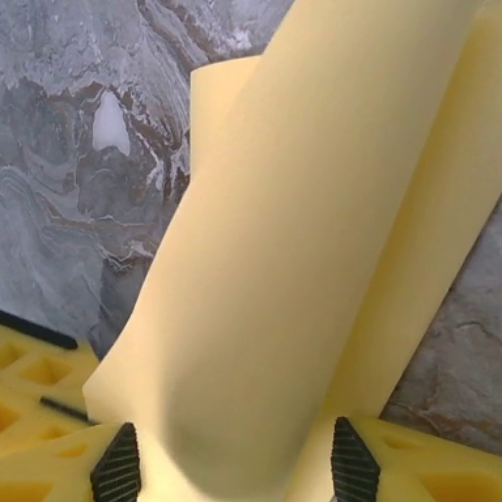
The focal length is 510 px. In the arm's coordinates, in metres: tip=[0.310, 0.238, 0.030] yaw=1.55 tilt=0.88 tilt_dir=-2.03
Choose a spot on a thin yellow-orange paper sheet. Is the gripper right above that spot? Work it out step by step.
Thin yellow-orange paper sheet: pixel (218, 368)
Going straight down, the gripper lands at: (236, 444)
Offset right in the image ~ 0.003 m
Offset up in the image ~ 0.016 m
Image right, in the arm's axes = (cos(yaw), sin(yaw)) = (cos(1.55), sin(1.55)) = (0.021, 1.000)
Image up, in the arm's axes = (-sin(yaw), cos(yaw)) = (-1.000, 0.021)
Move = offset right * image right + offset up * image up = 0.003 * (0.021, 1.000) + 0.016 * (-1.000, 0.021) = (-0.016, 0.003) m
Target = tip + move = (0.310, 0.238) + (-0.016, 0.003) = (0.294, 0.241) m
Distance to move = sqrt((-0.016)**2 + 0.003**2) = 0.016 m
Lined up (within 0.02 m)? 0.016 < 0.02, so yes
